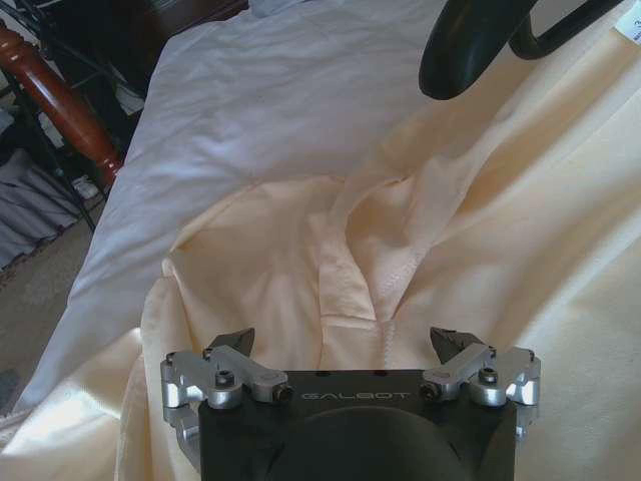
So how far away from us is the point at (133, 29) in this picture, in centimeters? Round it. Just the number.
247
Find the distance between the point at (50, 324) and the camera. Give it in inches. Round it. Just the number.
64
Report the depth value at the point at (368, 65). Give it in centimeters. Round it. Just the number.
50
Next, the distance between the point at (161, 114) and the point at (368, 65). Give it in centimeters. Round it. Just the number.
44
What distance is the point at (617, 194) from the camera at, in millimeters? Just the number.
240
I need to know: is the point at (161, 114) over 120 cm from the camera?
No.
